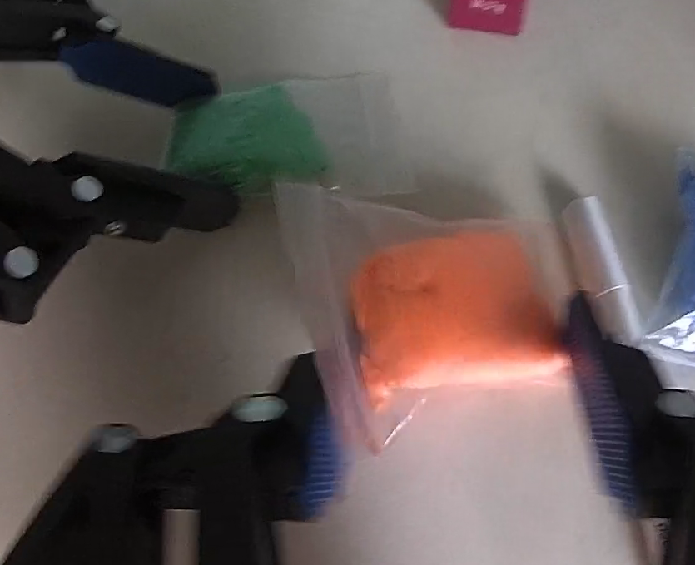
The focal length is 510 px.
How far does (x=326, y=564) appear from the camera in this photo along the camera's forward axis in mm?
116

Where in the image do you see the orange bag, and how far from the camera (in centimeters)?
(449,304), 11.3 centimeters

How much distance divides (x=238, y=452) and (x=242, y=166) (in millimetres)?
97

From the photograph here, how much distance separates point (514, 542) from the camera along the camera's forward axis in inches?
4.36

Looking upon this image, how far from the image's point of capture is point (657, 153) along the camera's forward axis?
0.147 metres

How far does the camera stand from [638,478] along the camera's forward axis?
6.8cm

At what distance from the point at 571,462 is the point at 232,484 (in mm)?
87

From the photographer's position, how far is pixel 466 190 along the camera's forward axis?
0.151 meters

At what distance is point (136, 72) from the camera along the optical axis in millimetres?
155

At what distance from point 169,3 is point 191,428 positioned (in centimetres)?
19.6

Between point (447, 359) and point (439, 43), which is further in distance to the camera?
point (439, 43)

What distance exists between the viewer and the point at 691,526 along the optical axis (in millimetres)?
48

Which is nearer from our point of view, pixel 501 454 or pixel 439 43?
pixel 501 454

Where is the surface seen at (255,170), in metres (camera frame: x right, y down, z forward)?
(-0.029, -0.033, 0.152)

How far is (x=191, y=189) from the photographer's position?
137mm

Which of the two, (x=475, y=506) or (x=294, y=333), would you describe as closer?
(x=475, y=506)

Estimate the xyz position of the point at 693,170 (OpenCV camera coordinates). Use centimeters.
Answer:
(10.1, -3.0, 12.2)

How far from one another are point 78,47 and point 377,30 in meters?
0.117
